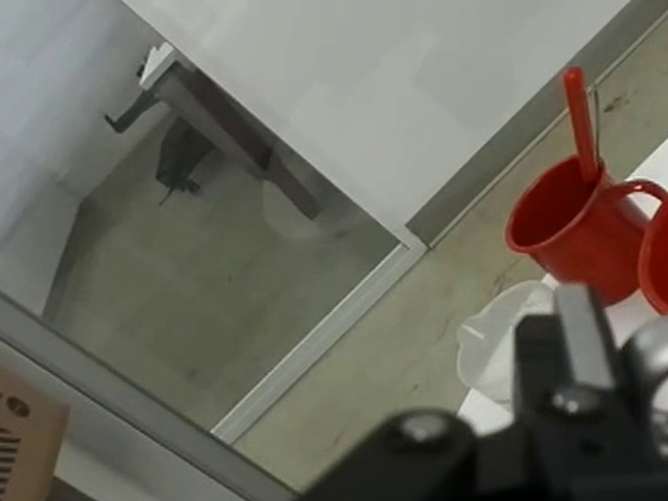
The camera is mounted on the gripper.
### how far away is pixel (x=105, y=93) from the camera in this shot
Answer in metres. Round it. Tell me briefly.
2.6 meters from the camera.

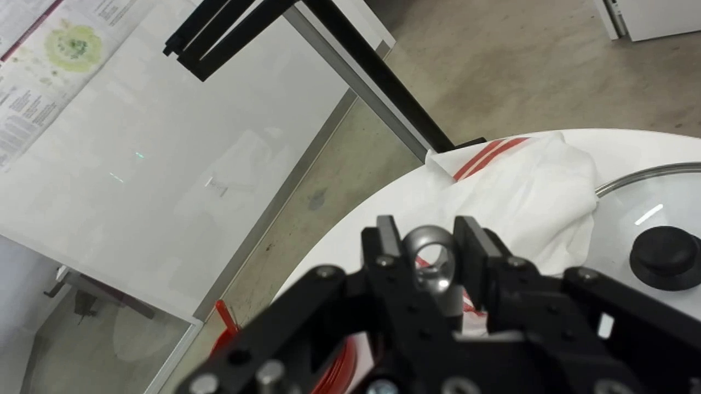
### how far away is pixel (x=38, y=152) from the camera in this shot
Answer in metres. Round it. Tell me briefly.
2.1 meters from the camera.

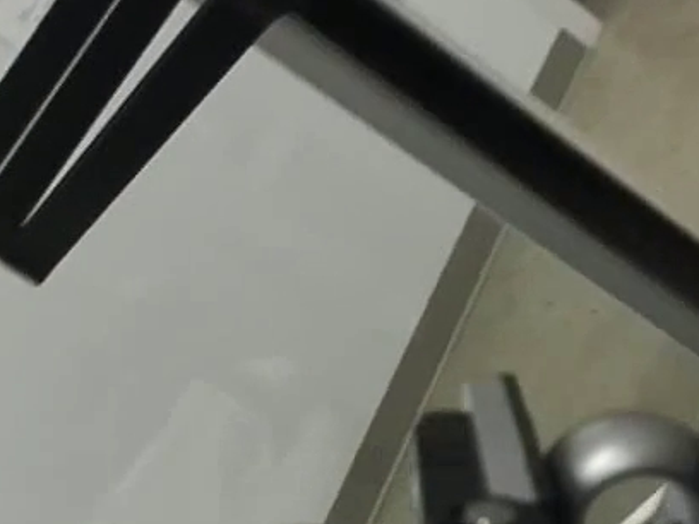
### how far away is pixel (x=2, y=516) from the camera in this shot
Answer in metres. Round it. Tell me briefly.
2.5 meters from the camera.

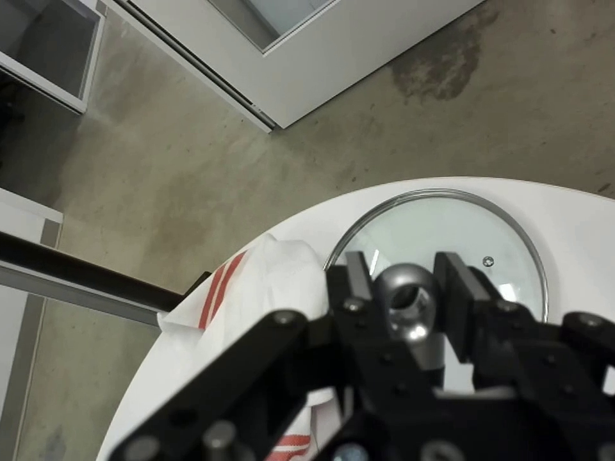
### how far away is pixel (x=12, y=186) from the camera in this shot
Answer in metres. Round it. Tell me briefly.
4.2 meters from the camera.

